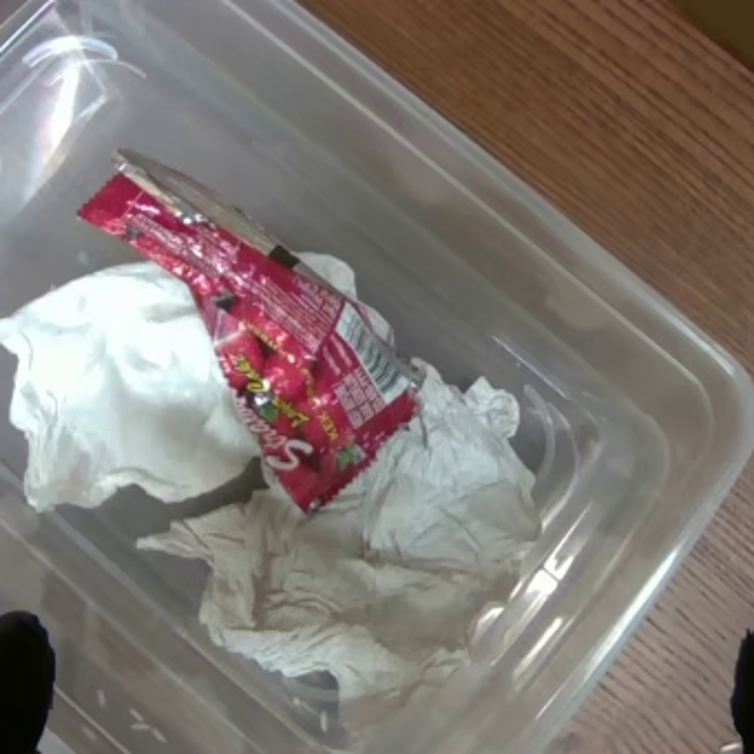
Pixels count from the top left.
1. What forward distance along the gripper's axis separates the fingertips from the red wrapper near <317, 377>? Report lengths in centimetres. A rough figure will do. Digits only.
16
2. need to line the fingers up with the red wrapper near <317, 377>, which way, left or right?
left
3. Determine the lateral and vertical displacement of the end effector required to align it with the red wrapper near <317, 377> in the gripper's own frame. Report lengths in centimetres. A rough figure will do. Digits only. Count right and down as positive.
(-3, 3)
